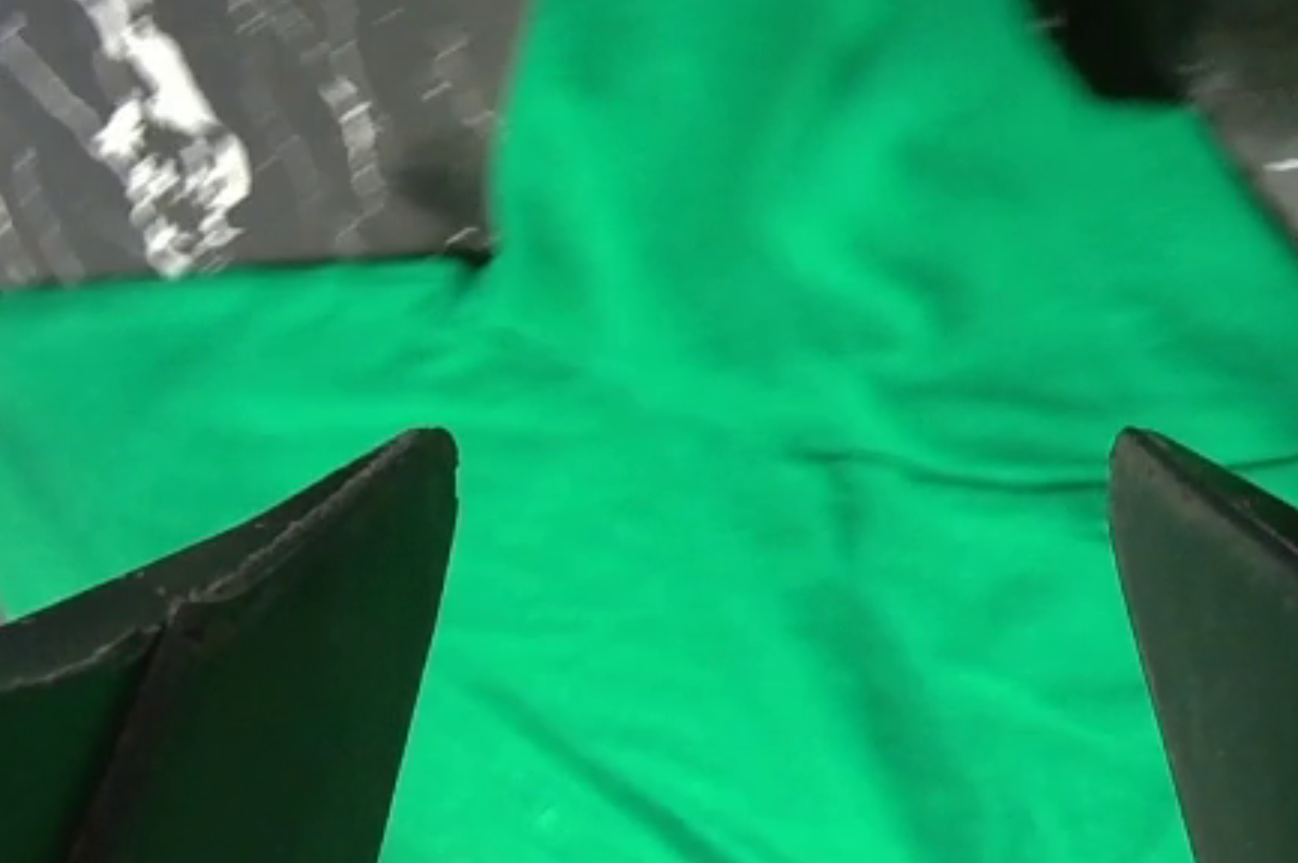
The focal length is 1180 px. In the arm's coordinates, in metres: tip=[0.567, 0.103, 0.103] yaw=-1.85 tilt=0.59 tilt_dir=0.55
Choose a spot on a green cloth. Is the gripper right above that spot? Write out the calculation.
Green cloth: at (783, 732)
Spot straight below the gripper: (982, 219)
Gap right in the image ≈ -0.047 m
Gap up in the image ≈ -0.163 m
Image right, in the arm's axes = (cos(yaw), sin(yaw)) = (cos(-1.85), sin(-1.85)) = (-0.276, -0.961)
Image up, in the arm's axes = (-sin(yaw), cos(yaw)) = (0.961, -0.276)
Move = gap right × image right + gap up × image up = -0.047 × (-0.276, -0.961) + (-0.163) × (0.961, -0.276) = (-0.144, 0.090) m
Goal = tip + move = (0.567, 0.103) + (-0.144, 0.090) = (0.423, 0.193) m
Distance to move = √((-0.144)² + 0.090²) = 0.170 m
Lined up (within 0.02 m)? 0.170 ≥ 0.02, so no
